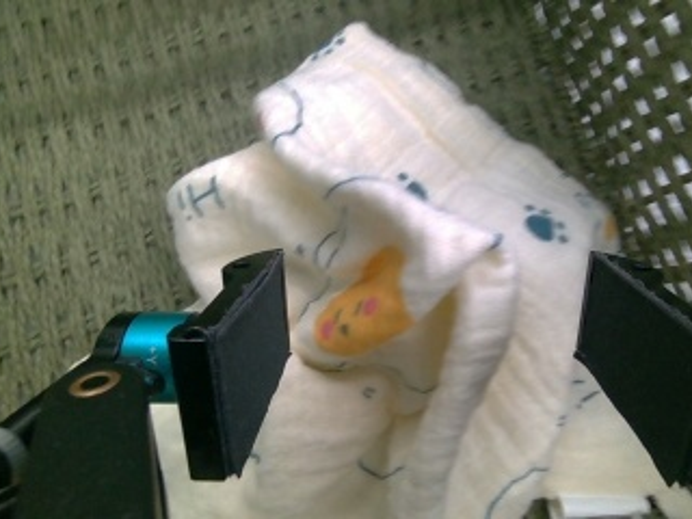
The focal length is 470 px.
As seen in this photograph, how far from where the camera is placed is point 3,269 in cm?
18.2

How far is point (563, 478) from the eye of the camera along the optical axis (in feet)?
0.49

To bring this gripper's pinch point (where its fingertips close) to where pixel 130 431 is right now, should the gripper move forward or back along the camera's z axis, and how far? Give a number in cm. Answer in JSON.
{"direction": "back", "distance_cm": 5.3}

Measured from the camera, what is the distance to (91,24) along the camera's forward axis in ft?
0.66

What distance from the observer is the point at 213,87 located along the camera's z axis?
19.3cm

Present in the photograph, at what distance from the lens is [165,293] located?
176 millimetres

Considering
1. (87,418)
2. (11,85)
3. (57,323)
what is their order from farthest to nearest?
(11,85), (57,323), (87,418)

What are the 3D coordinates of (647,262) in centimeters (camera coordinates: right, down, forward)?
(11.2, 0.1, 16.4)

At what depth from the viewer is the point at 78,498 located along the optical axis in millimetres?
51

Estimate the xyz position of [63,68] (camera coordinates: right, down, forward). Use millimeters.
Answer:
(-112, -77, 198)

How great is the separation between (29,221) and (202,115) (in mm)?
74

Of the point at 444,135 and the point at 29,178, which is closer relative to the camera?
the point at 444,135

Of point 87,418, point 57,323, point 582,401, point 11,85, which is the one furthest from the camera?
point 11,85

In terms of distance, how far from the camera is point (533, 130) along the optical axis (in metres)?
0.18

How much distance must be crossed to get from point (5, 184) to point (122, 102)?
0.05m

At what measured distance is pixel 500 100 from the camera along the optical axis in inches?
7.32

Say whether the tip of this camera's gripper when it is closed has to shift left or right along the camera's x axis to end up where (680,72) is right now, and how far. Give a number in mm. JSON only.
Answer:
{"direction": "right", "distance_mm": 76}

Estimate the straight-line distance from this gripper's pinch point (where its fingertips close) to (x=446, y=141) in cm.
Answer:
7.6

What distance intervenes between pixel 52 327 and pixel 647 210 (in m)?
0.21

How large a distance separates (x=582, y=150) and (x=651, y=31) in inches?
2.10

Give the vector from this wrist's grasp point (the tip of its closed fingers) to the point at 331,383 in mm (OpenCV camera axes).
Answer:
(-24, 32, 39)

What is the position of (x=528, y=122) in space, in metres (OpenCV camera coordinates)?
(0.074, -0.056, 0.184)

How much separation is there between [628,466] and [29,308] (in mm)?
217

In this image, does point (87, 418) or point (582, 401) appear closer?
point (87, 418)

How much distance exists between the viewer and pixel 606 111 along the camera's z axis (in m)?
0.16

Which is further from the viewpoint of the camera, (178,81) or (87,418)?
(178,81)

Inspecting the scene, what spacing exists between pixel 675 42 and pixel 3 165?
9.22 inches
